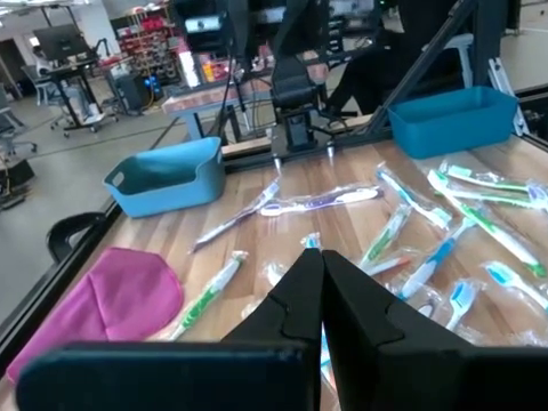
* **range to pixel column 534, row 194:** 43.2 centimeters
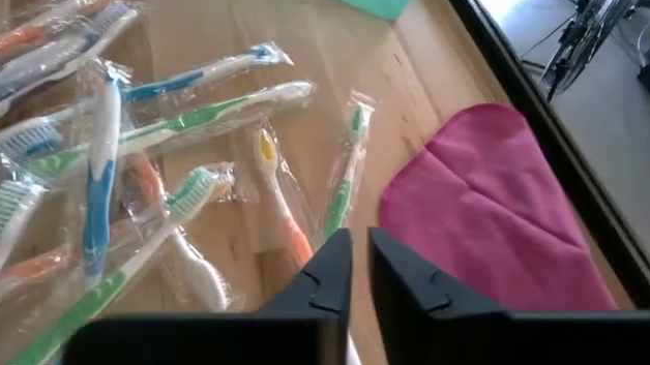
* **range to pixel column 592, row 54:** 146.1 centimeters
